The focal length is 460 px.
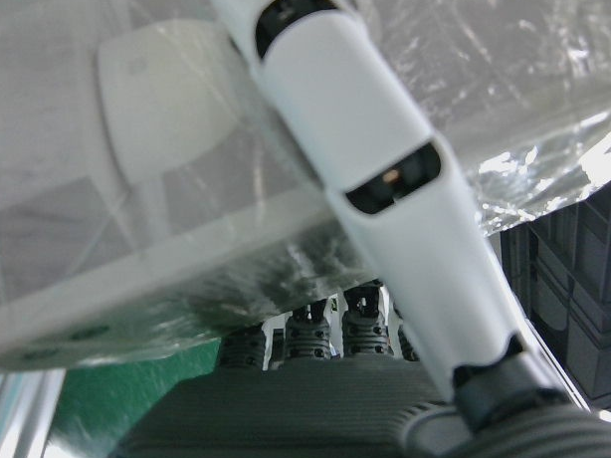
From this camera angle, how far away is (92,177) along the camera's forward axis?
105 mm

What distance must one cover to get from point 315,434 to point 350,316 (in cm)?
8.8

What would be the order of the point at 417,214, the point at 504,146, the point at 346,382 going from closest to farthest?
the point at 417,214 < the point at 504,146 < the point at 346,382

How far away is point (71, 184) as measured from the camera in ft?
0.347

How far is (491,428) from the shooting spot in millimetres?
70

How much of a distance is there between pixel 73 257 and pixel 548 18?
0.118 metres

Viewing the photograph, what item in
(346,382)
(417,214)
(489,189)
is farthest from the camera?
(489,189)

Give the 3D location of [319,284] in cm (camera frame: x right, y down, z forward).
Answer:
(0.5, 1.8, 15.1)

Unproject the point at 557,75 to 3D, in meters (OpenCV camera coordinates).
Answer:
(0.054, -0.033, 0.098)

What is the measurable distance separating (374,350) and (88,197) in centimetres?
11.3

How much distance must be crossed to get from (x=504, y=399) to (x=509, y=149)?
0.052 m

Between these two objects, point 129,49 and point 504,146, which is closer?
point 504,146

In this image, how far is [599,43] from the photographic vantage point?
0.328 ft

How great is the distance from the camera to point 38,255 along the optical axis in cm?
10.4

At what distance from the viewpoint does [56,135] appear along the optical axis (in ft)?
0.366

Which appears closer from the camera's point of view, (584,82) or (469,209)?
(469,209)

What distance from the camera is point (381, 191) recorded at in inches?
2.91

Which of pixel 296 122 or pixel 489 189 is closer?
pixel 296 122

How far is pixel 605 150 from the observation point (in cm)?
15.3

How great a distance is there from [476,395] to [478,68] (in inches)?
2.66

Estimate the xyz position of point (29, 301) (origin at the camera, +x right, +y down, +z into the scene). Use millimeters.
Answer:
(-61, 16, 103)

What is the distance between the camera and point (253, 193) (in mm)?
100

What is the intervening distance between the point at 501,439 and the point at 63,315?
89mm
